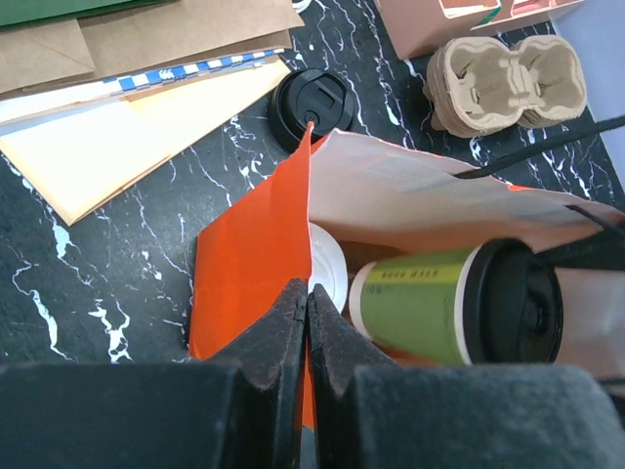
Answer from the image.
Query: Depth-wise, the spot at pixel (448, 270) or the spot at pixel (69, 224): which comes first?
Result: spot at pixel (448, 270)
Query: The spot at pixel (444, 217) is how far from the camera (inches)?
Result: 10.3
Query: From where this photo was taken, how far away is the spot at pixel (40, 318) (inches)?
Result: 13.5
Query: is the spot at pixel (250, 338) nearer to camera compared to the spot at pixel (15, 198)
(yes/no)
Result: yes
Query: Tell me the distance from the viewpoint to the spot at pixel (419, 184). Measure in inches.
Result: 9.1
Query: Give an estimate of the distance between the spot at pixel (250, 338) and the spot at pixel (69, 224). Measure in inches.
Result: 13.0
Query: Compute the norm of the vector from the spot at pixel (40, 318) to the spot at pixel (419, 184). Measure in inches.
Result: 12.5
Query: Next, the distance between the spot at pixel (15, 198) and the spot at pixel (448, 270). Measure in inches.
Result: 13.6
